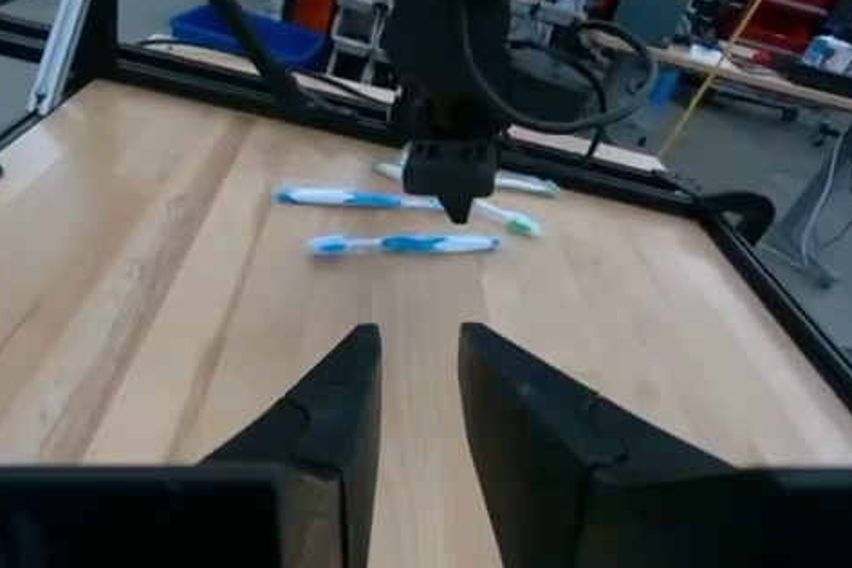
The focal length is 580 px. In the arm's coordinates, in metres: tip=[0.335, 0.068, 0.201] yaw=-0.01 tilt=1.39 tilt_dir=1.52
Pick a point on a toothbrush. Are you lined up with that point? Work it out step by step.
Toothbrush: at (334, 244)
Going straight down, the gripper lands: below the picture
Error right in the picture ≈ 0.005 m
Error up in the picture ≈ 0.325 m
Picture right, in the arm's axes = (cos(yaw), sin(yaw)) = (cos(-0.01), sin(-0.01)) = (1.000, -0.010)
Picture up, in the arm's axes = (-sin(yaw), cos(yaw)) = (0.010, 1.000)
Move = error right × picture right + error up × picture up = 0.005 × (1.000, -0.010) + 0.325 × (0.010, 1.000) = (0.008, 0.325) m
Goal = tip + move = (0.335, 0.068) + (0.008, 0.325) = (0.343, 0.393) m
Distance to move = √(0.008² + 0.325²) = 0.325 m
Lined up (within 0.02 m)? 0.325 ≥ 0.02, so no
